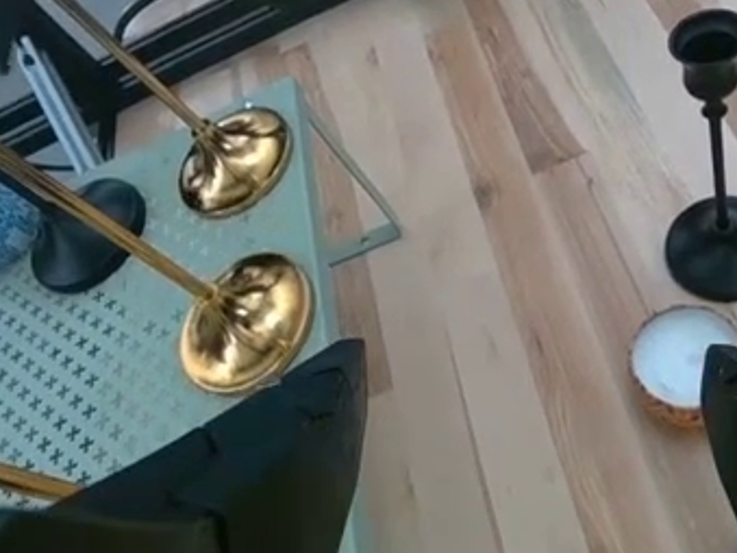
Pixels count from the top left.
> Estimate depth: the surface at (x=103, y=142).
I'd estimate 0.719 metres.
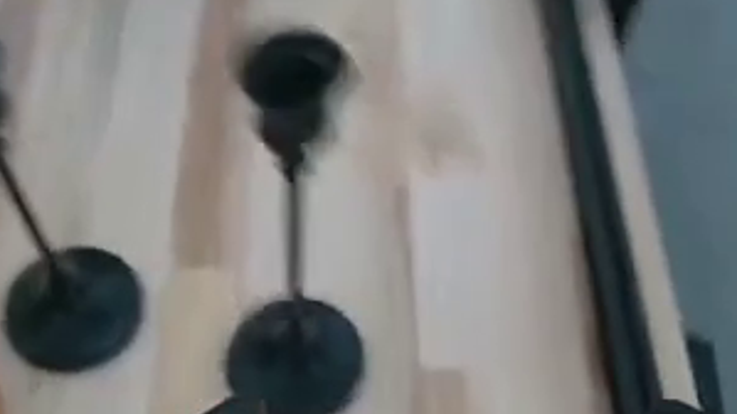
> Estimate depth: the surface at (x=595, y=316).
I'd estimate 0.411 metres.
